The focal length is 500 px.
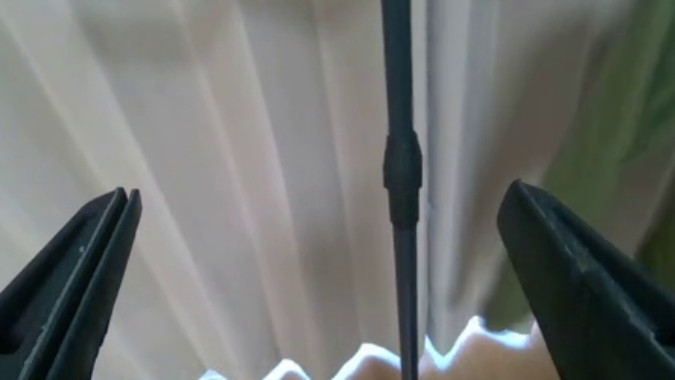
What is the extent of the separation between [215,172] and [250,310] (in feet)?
1.152

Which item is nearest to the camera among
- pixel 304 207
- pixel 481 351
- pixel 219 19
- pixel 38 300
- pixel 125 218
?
pixel 38 300

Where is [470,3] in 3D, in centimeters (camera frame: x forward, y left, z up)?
(61.7, -15.3, 21.9)

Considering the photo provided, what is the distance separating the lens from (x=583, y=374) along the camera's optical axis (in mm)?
113

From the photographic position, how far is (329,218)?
2.841ft

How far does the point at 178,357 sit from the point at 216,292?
0.292 meters

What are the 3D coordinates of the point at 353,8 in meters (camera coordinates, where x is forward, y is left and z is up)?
(0.632, -0.016, 0.225)

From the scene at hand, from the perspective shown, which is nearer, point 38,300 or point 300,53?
point 38,300

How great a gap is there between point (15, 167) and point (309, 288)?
527mm

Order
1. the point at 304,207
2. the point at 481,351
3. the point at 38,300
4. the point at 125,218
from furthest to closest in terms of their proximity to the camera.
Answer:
the point at 481,351
the point at 304,207
the point at 125,218
the point at 38,300

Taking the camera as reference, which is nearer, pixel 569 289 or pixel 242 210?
pixel 569 289

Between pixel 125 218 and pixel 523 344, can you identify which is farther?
pixel 523 344

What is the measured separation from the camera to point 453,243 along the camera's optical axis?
89.2 centimetres

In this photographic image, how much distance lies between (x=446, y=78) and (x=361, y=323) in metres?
0.639

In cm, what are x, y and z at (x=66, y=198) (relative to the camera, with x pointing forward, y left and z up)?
(70.8, 41.3, -1.1)

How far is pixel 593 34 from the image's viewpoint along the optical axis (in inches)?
28.21

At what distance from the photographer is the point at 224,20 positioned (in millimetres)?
580

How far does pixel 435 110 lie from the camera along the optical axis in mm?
716

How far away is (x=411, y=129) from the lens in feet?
1.339

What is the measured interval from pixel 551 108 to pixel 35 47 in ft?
2.344

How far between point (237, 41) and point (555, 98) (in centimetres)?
47.4

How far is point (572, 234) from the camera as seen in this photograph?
12.8 centimetres

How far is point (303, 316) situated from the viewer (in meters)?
0.983
